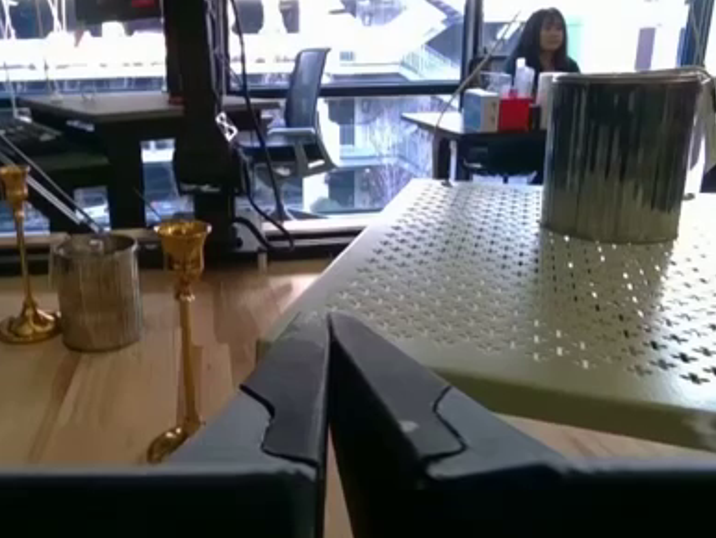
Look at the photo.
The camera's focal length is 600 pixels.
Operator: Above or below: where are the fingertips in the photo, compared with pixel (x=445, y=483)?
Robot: Above
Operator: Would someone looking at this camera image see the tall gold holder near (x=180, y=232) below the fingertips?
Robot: No
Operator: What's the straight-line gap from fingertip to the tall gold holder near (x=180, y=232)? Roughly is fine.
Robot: About 252 millimeters
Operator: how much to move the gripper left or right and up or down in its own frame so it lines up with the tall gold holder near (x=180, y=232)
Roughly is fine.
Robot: Left by 67 millimeters; down by 69 millimeters
